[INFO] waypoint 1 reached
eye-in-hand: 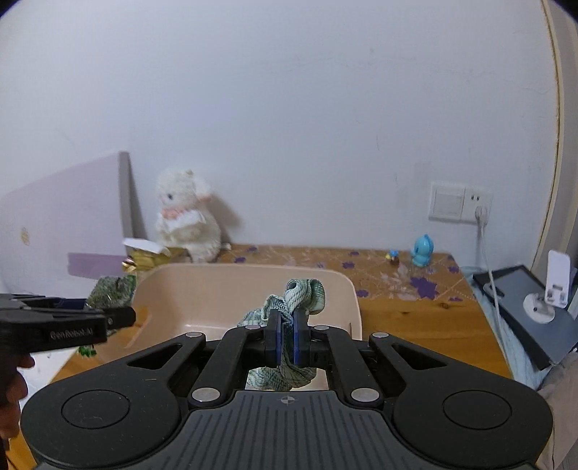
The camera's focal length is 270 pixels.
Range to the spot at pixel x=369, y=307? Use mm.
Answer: About 452 mm
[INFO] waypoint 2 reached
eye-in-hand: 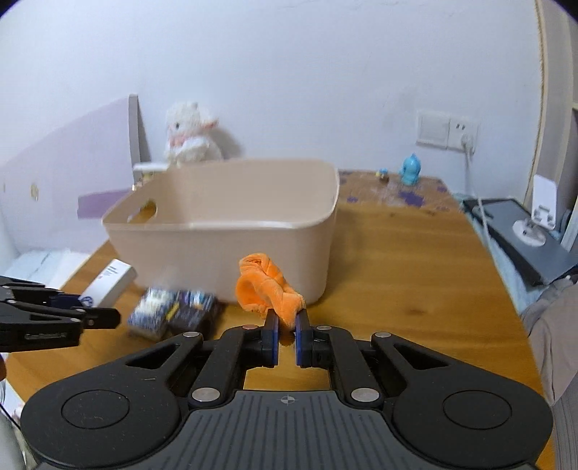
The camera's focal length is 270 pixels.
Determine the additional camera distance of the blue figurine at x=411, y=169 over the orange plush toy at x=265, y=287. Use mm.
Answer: About 418 mm
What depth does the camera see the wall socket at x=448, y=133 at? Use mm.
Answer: About 540 mm
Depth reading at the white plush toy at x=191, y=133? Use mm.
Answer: About 578 mm
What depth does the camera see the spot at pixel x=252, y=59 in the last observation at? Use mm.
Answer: About 533 mm
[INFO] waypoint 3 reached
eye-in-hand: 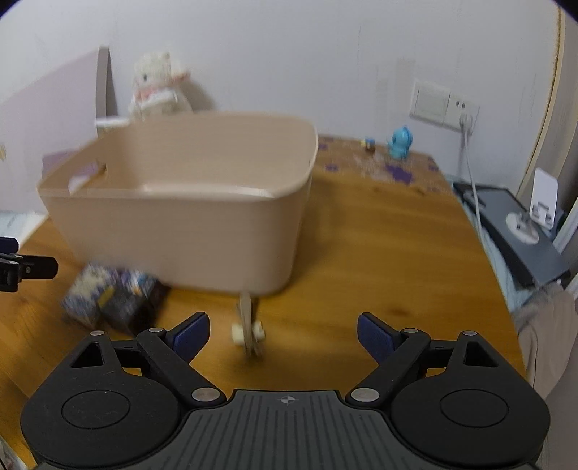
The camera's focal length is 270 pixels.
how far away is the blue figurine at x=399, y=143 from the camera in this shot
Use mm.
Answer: About 492 mm
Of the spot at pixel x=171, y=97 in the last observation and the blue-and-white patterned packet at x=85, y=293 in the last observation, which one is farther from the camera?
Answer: The spot at pixel x=171, y=97 in the last observation
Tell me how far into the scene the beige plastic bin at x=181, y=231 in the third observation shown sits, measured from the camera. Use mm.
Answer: About 184 mm
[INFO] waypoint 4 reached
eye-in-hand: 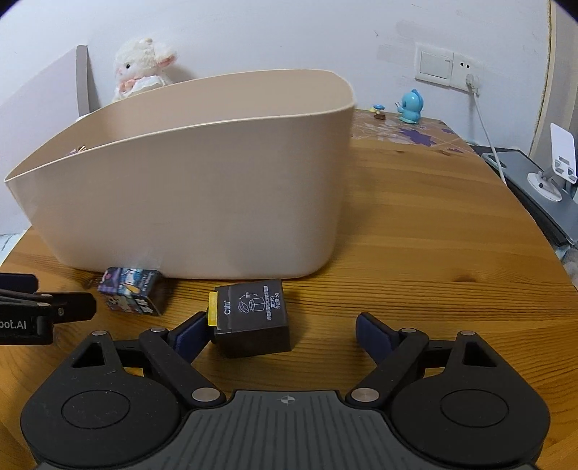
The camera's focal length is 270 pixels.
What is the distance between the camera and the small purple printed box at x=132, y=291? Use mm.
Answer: About 160 mm
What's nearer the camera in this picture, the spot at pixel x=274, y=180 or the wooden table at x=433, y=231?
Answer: The spot at pixel x=274, y=180
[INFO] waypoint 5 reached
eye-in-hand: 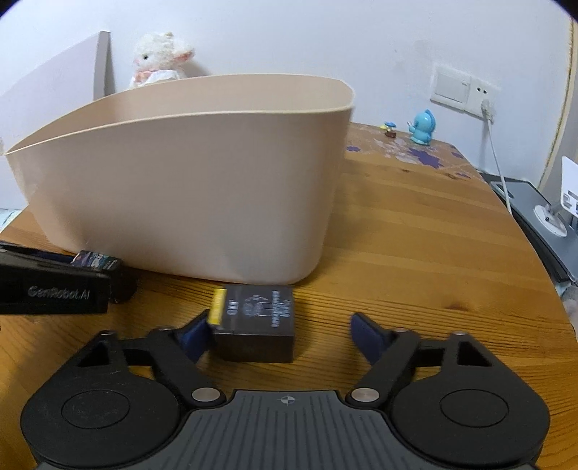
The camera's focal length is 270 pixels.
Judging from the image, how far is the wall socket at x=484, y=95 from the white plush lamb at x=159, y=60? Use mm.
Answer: About 680 mm
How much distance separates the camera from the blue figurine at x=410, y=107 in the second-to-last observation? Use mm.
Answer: About 425 mm
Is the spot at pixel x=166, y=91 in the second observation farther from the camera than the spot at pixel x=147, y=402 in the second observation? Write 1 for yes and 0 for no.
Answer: 1
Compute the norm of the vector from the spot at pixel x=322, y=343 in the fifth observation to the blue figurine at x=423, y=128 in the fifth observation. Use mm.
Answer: About 463 mm
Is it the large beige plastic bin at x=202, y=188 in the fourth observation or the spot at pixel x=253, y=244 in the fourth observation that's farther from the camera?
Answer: The spot at pixel x=253, y=244 in the fourth observation
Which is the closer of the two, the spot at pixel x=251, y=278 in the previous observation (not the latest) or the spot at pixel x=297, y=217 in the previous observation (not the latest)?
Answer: The spot at pixel x=297, y=217 in the previous observation (not the latest)
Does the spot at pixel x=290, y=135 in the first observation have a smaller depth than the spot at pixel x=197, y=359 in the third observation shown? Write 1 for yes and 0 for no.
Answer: 0
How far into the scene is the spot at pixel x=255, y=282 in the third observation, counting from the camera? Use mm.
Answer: About 225 mm
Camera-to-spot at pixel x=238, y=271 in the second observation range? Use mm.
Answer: About 271 mm
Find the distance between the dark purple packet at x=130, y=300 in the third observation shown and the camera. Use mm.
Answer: About 203 mm
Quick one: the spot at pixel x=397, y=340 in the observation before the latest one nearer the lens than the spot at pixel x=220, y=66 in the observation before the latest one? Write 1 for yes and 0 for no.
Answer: 1
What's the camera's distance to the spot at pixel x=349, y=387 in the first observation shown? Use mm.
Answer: About 60 mm
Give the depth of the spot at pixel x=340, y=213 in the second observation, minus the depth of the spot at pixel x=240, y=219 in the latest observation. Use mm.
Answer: 351 mm
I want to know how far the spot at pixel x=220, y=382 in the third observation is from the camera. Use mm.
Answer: About 190 mm
